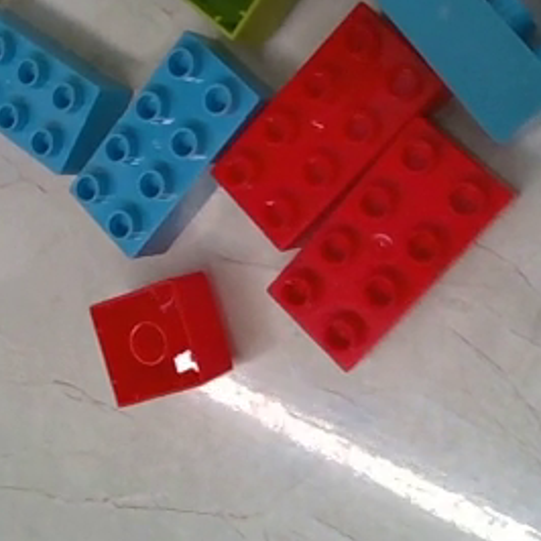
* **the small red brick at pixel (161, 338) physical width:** 0.038 m.
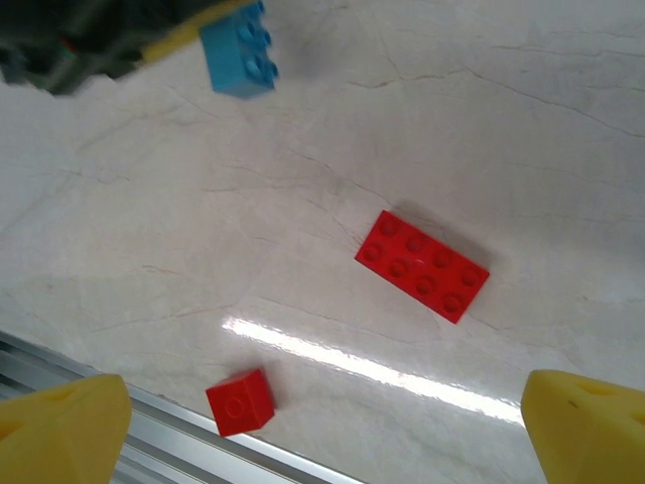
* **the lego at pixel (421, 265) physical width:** 0.032 m.
